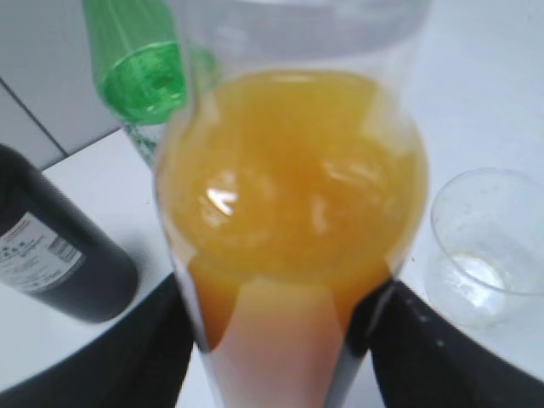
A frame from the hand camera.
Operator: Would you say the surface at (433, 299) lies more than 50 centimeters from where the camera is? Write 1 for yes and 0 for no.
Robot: 0
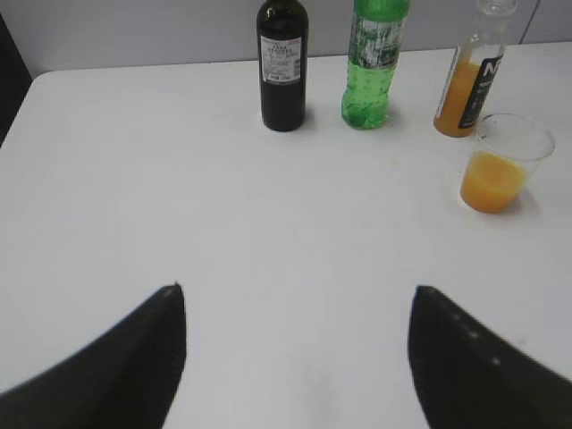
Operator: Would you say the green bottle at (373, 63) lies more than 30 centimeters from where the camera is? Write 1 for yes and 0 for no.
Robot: 1
